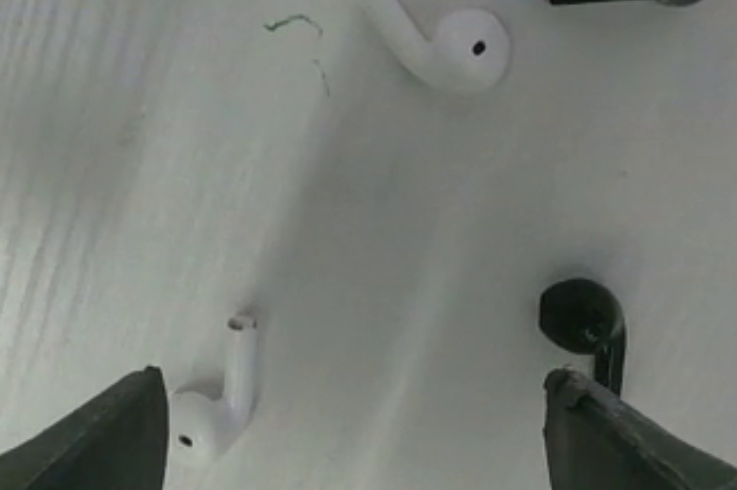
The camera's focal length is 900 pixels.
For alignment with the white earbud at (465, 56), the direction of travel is right.
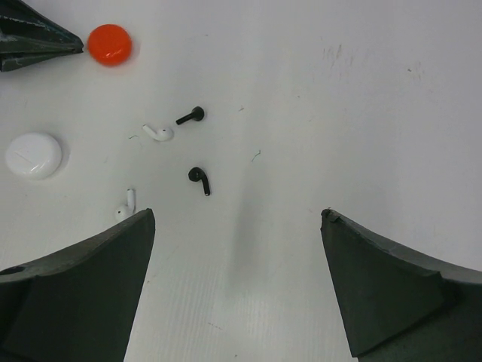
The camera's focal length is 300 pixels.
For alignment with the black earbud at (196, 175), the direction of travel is left.
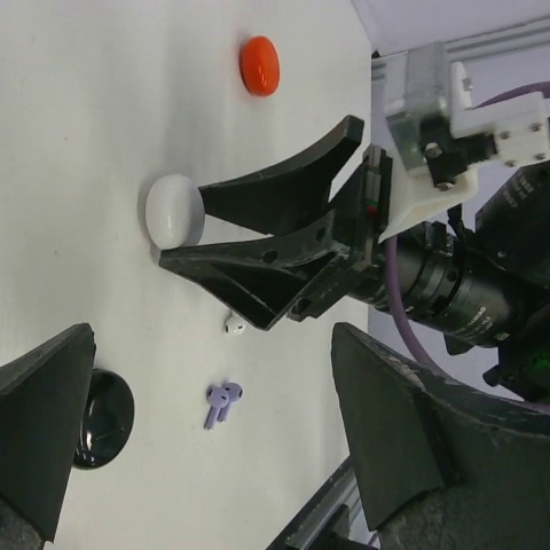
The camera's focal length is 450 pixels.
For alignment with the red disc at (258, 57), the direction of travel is right.
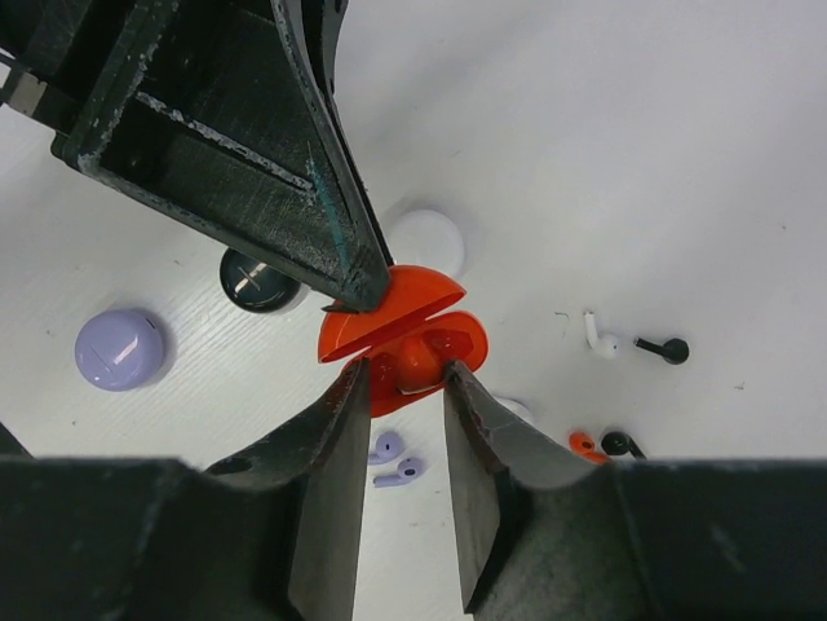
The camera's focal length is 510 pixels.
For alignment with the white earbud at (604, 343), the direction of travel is right.
